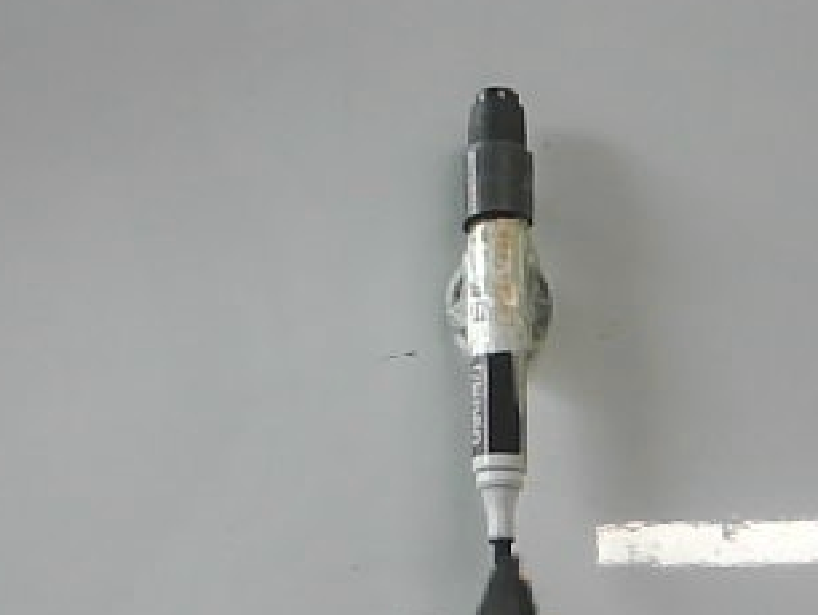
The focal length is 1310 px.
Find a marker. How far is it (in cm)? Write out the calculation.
Position in the image: (495, 300)
Edge pixels: (499, 86), (499, 560)
Size in the image = 560 − 86 = 474 px
Real size ≈ 13.2 cm
Depth = focal length × real size ÷ size in the image = 1310 × 13.2 ÷ 474 = 36.5 cm
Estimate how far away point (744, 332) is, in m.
0.378
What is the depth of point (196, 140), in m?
0.394
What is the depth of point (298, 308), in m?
0.383
